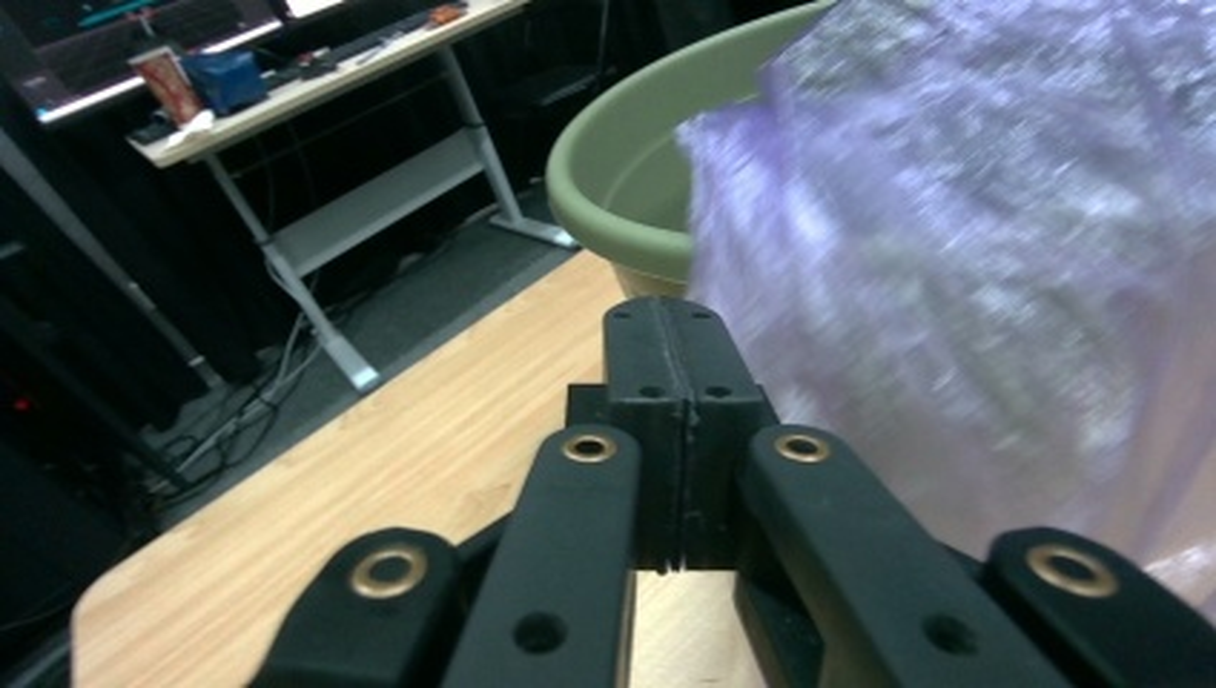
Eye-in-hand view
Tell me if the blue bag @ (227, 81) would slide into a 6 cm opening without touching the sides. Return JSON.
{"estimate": false}

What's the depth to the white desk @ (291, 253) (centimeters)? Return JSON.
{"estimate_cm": 181.8}

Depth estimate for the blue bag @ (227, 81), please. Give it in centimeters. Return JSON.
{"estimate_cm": 132.3}

